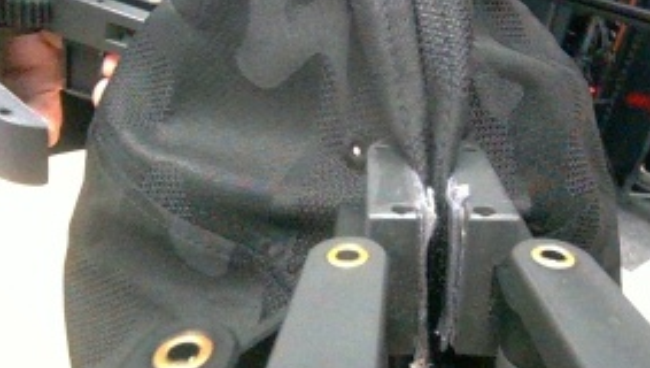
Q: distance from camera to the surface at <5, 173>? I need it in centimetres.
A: 16.2
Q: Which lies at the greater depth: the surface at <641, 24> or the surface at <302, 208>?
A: surface at <641, 24>
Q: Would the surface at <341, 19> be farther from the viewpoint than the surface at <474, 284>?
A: Yep.
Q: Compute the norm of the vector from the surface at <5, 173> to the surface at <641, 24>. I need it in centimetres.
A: 119.5
